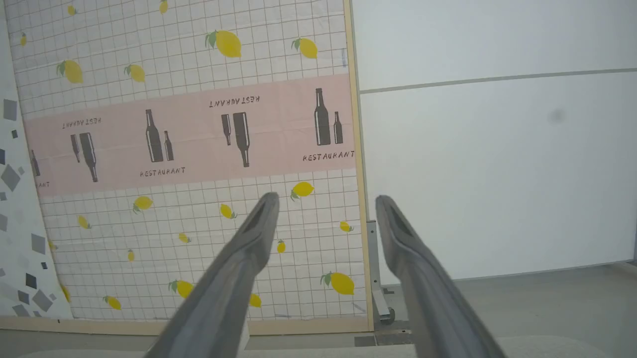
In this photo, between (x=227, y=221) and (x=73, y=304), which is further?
(x=73, y=304)

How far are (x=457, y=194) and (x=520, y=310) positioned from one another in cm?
47.7

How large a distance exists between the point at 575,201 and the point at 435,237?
0.560 meters

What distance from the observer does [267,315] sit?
2.949ft

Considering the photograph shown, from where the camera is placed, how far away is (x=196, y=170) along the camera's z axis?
2.795ft

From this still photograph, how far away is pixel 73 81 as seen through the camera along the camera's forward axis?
0.844 metres

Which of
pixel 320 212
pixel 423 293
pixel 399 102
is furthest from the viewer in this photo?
pixel 399 102

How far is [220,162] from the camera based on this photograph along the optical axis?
2.768ft

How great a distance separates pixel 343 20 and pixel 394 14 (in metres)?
0.274

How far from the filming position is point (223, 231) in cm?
87.2

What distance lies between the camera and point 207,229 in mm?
876

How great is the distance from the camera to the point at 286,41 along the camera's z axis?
2.585 ft

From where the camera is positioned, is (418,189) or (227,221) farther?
(418,189)

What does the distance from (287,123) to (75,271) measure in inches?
41.20

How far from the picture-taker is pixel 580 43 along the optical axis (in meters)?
0.881

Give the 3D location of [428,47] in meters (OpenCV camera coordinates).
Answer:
(0.408, -0.489, 0.921)

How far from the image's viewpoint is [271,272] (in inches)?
34.48

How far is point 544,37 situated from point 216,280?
1315mm

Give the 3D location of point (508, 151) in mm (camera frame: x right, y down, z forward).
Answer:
(727, -99, 941)

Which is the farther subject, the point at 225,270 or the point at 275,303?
the point at 275,303

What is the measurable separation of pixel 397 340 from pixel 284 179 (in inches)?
26.20

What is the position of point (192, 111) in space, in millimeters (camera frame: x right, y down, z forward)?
(-432, -224, 829)

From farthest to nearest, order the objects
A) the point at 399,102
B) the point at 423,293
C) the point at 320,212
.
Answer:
1. the point at 399,102
2. the point at 320,212
3. the point at 423,293
